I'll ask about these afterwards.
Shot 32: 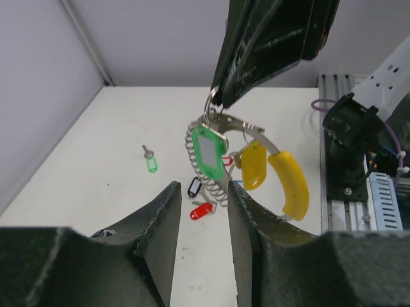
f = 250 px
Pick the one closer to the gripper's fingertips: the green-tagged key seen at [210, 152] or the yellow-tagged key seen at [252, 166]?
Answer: the green-tagged key
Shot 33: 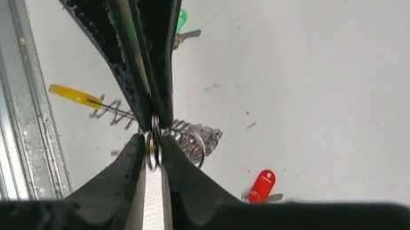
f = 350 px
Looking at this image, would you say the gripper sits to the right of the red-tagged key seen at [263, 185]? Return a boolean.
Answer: false
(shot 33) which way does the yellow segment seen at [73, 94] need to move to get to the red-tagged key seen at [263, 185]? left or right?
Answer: right
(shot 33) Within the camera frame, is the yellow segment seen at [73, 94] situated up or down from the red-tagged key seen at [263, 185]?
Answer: up
